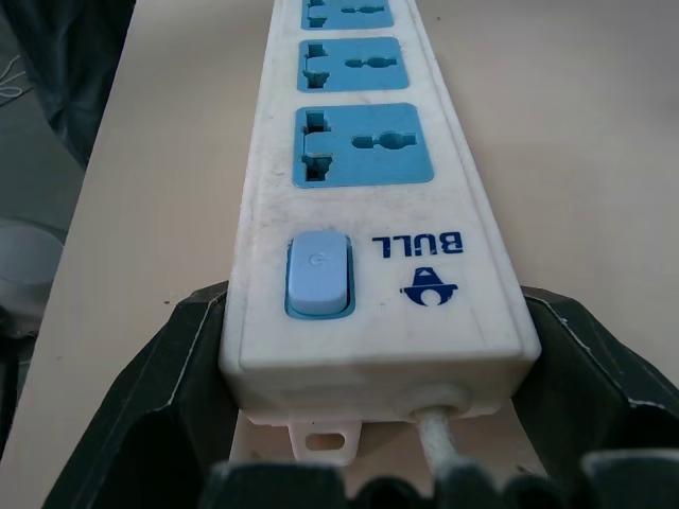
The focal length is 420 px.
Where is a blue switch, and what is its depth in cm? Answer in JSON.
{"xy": [317, 276], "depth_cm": 7.6}
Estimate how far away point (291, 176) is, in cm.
9.7
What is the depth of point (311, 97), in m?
0.117
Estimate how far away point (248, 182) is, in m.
0.097
